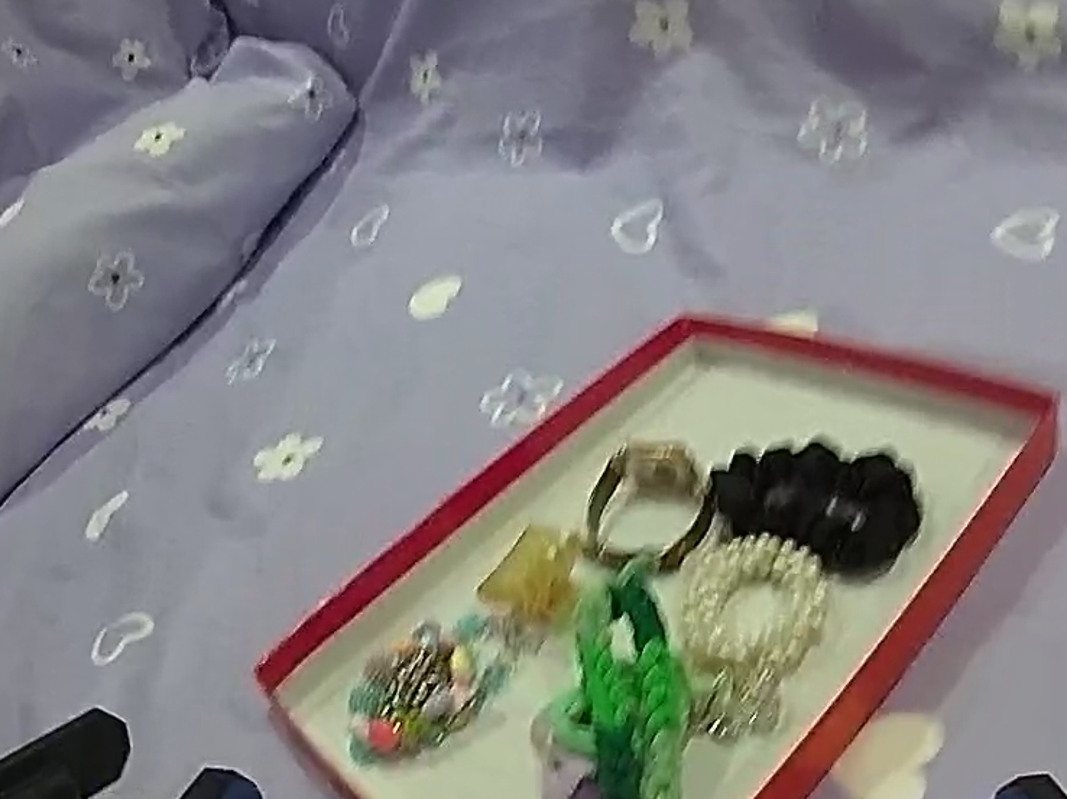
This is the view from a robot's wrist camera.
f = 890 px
Longest side of the black scrunchie — how long? [cm] Number only. 8.3
Which is the closer of the two, the black scrunchie or the lilac bed cover? black scrunchie
Q: distance between the black scrunchie at 853,515 and the lilac bed cover at 210,149? [cm] Number only. 62.2
